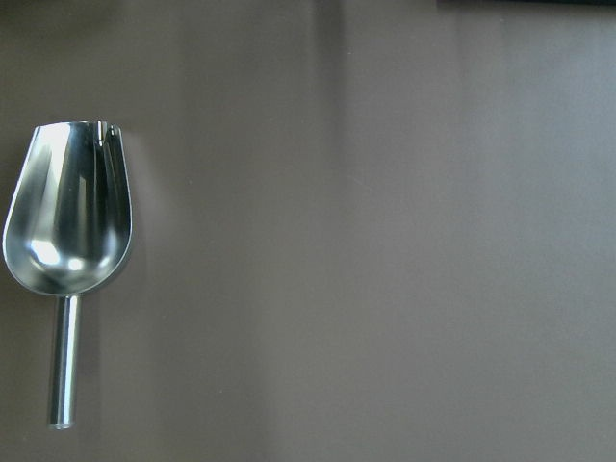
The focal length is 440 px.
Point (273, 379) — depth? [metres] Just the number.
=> 0.373
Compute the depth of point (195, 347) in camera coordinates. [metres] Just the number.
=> 0.373
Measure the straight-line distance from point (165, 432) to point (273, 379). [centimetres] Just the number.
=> 10.0
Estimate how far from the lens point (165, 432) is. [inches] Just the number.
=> 14.6
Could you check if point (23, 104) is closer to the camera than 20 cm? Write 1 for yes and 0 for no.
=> 0
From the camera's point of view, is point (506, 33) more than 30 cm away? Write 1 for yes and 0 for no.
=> 1
